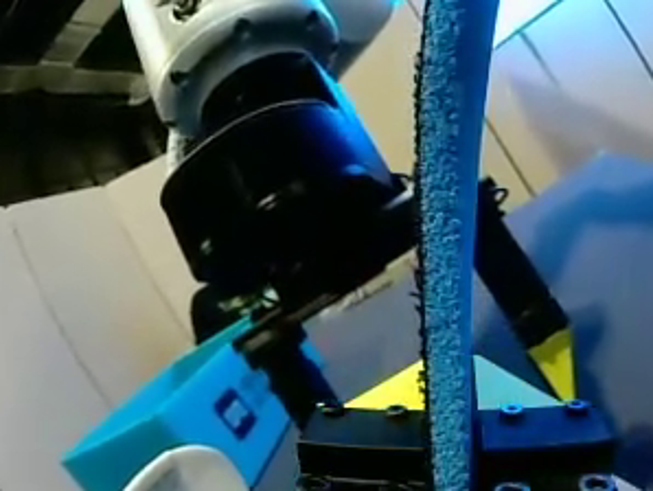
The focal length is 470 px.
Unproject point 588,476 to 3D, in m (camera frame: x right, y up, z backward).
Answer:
(0.041, -0.042, -0.063)

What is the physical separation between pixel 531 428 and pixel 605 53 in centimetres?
220.8

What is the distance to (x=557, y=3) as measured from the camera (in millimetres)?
1324

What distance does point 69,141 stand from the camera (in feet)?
16.620

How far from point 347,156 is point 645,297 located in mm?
331

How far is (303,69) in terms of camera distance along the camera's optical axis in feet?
0.615

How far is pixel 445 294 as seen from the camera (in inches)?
2.40

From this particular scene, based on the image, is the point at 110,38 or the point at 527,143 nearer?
the point at 527,143

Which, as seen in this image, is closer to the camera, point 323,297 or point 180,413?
point 323,297

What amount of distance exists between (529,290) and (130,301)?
8.321 ft

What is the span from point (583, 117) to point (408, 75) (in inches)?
35.75

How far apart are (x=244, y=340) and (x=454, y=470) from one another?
15.3 centimetres

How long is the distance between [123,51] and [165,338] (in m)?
3.882

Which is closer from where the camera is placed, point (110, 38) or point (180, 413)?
point (180, 413)

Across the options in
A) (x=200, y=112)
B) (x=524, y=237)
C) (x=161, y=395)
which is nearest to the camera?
(x=200, y=112)

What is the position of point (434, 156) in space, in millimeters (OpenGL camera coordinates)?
(13, 11, -55)

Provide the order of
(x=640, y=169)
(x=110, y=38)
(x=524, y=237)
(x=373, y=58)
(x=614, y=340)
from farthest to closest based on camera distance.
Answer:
(x=110, y=38) → (x=373, y=58) → (x=524, y=237) → (x=640, y=169) → (x=614, y=340)

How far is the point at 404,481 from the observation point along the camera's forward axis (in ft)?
0.246

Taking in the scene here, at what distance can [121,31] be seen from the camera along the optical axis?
4472 mm

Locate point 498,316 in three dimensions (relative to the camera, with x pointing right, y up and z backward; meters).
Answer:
(0.198, -0.088, -0.515)

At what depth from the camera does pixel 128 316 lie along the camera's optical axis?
2.332 m

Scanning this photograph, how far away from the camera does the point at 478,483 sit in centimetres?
7.1

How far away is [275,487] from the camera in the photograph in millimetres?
470
